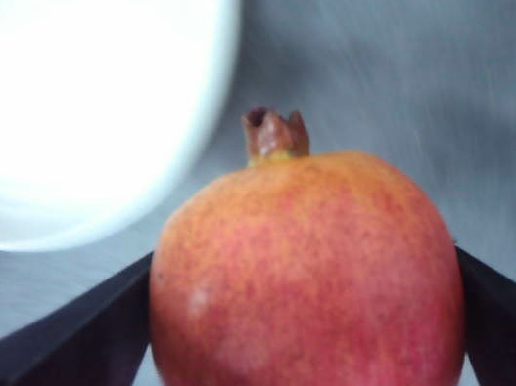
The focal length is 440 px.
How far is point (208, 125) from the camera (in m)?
0.186
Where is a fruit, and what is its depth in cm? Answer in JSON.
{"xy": [306, 278], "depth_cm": 7.8}
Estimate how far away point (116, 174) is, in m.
0.190
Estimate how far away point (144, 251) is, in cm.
20.0
